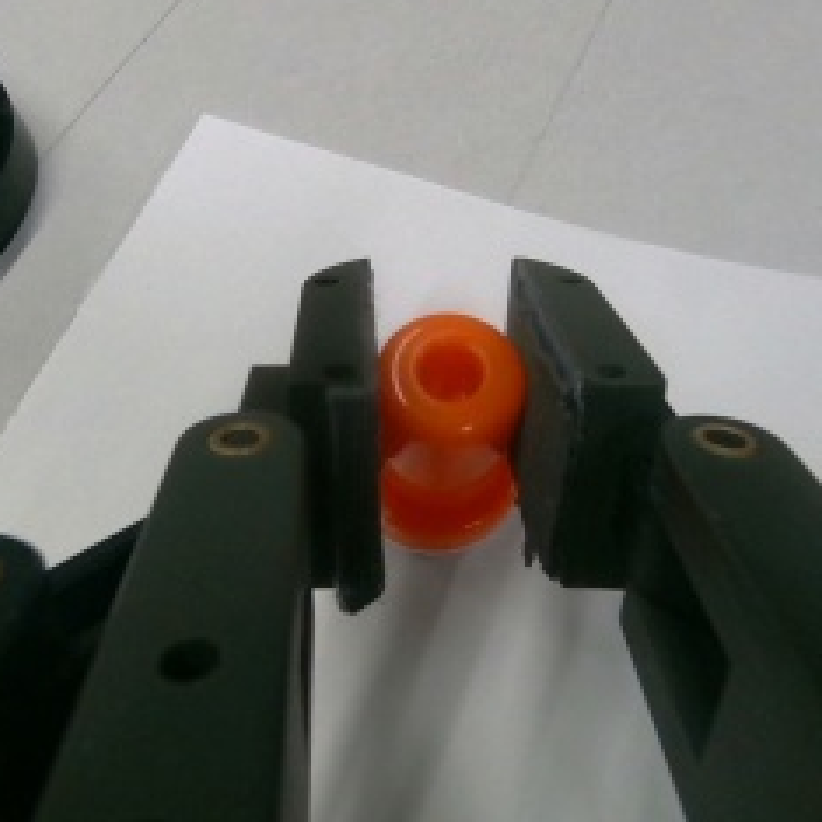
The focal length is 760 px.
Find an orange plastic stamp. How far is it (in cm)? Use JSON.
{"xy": [452, 379], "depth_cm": 10.4}
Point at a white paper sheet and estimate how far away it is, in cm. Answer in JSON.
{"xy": [484, 725], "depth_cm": 10.1}
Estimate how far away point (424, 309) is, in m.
0.132
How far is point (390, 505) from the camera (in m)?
0.104
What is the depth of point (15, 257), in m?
0.143
